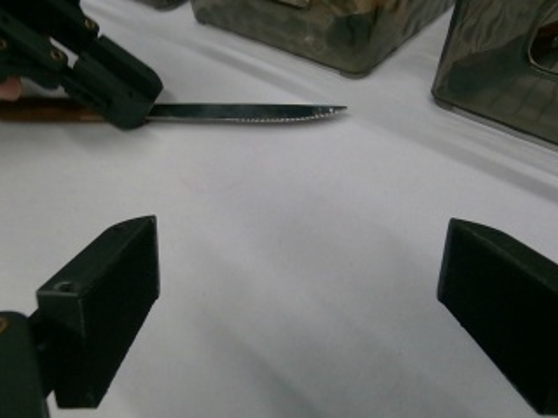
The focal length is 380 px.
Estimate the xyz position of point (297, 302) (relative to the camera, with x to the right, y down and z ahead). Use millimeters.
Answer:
(6, 33, 136)

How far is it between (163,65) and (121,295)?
21.1cm

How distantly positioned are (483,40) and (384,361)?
14.0 centimetres

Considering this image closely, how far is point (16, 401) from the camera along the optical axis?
44 millimetres

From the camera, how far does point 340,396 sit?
0.115 metres

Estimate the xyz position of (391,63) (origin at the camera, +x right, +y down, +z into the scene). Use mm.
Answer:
(66, -86, 227)

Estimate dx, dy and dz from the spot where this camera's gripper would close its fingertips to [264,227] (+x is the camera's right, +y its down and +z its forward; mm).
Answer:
(-10, 1, 45)

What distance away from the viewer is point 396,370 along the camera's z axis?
4.68 inches

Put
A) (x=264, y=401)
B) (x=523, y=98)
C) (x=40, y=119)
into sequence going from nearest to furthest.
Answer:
1. (x=264, y=401)
2. (x=523, y=98)
3. (x=40, y=119)

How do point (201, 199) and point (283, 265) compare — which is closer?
point (283, 265)

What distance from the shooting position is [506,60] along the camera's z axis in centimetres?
16.4

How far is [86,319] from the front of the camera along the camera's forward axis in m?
0.061

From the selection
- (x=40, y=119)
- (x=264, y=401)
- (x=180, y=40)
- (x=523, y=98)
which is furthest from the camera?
(x=180, y=40)

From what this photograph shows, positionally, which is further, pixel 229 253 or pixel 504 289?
pixel 229 253

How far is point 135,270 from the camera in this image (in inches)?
3.11

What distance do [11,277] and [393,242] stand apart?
6.11 inches

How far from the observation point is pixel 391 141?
0.605 ft

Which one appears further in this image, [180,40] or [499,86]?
[180,40]

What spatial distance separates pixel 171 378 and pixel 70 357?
0.219 ft

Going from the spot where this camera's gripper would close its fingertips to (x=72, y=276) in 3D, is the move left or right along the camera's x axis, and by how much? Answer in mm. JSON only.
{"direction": "left", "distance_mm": 40}

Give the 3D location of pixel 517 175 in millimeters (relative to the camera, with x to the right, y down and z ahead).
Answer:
(102, -15, 167)

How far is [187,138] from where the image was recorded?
7.78 inches

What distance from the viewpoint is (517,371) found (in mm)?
75

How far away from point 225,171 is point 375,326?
9.6 cm

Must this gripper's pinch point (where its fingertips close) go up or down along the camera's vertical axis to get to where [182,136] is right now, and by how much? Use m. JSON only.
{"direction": "up", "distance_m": 0.045}

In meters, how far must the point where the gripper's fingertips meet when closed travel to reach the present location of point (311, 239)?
0.041

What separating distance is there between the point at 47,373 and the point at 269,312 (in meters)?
0.082
